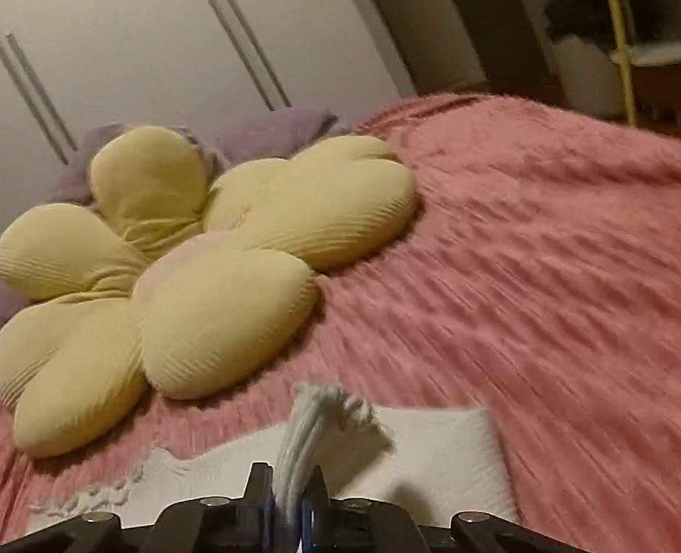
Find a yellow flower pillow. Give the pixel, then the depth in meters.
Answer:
(191, 282), 0.430 meters

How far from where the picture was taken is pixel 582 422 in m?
0.211

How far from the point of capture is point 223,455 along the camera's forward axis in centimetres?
29.6

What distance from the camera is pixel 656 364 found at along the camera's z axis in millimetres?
218

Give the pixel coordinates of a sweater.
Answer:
(327, 419)

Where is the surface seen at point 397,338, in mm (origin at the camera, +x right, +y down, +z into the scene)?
(35, 38, 328)

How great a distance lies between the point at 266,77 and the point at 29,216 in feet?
4.941

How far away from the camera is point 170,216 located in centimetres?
66.0

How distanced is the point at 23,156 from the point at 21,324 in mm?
1671

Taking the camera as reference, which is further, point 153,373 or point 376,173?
point 376,173

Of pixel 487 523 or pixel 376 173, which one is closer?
pixel 487 523

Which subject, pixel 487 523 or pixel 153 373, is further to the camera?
pixel 153 373

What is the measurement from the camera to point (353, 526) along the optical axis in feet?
0.304

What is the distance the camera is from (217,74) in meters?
1.913

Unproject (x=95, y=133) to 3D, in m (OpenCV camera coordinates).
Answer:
(-0.344, -0.215, 0.697)

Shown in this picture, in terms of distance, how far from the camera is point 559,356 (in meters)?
0.252

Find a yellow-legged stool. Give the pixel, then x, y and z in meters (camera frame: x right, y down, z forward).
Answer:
[650, 53], at (1.099, -0.818, 1.546)

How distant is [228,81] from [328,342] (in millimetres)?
1805

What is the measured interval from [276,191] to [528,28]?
2.870 meters

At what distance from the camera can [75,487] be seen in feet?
1.158
